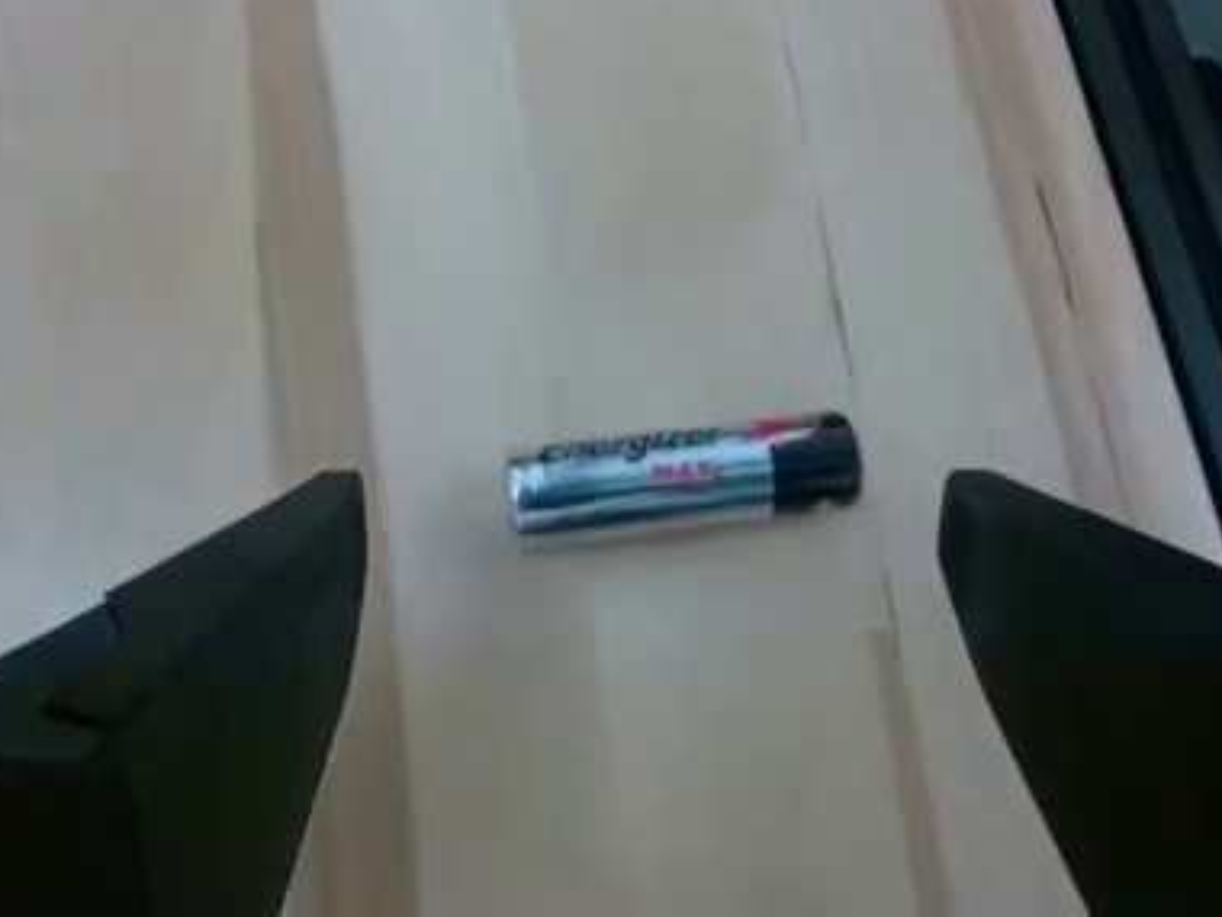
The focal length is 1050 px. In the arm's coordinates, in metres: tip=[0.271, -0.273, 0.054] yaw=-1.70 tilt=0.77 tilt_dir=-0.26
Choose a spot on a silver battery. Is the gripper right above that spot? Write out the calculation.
Silver battery: pixel (680, 474)
Where the gripper would land: (587, 605)
Offset right in the image ≈ 0.011 m
Offset up in the image ≈ 0.016 m
Image right, in the arm's axes = (cos(yaw), sin(yaw)) = (cos(-1.70), sin(-1.70)) = (-0.129, -0.992)
Image up, in the arm's axes = (-sin(yaw), cos(yaw)) = (0.992, -0.129)
Move = offset right · image right + offset up · image up = 0.011 · (-0.129, -0.992) + 0.016 · (0.992, -0.129) = (0.014, -0.013) m
New position = tip + move = (0.271, -0.273) + (0.014, -0.013) = (0.285, -0.286) m
Distance to move = √(0.014² + (-0.013)²) = 0.019 m
Lined up (within 0.02 m)? 0.019 < 0.02, so yes
